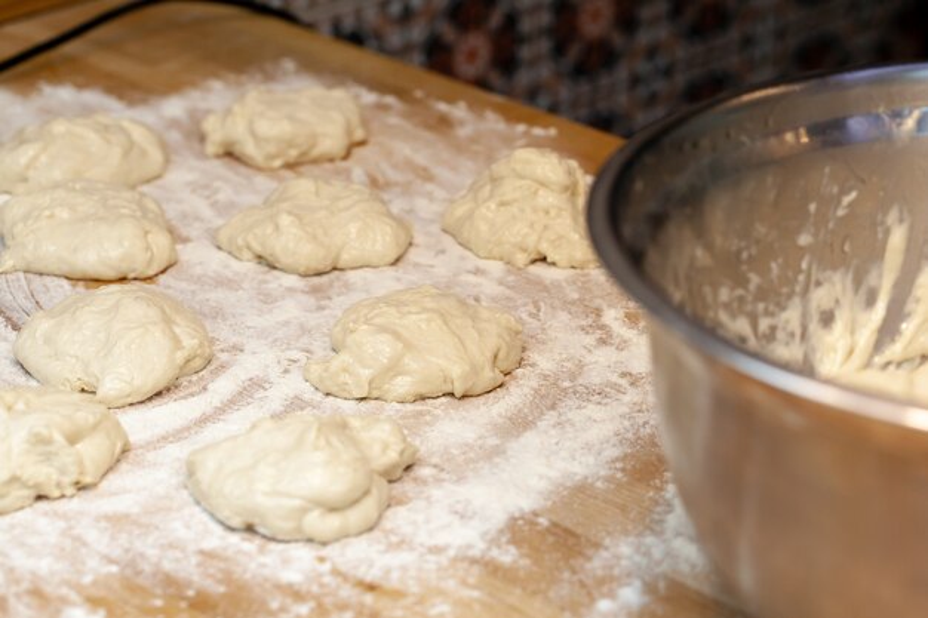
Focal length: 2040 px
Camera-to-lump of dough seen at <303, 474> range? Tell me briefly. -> I'd estimate 90.5 cm.
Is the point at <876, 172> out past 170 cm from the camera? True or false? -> false
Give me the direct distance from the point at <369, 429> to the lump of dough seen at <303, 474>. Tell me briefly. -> Straight line: 5.2 cm.
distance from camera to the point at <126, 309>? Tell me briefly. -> Looks like 103.1 cm.
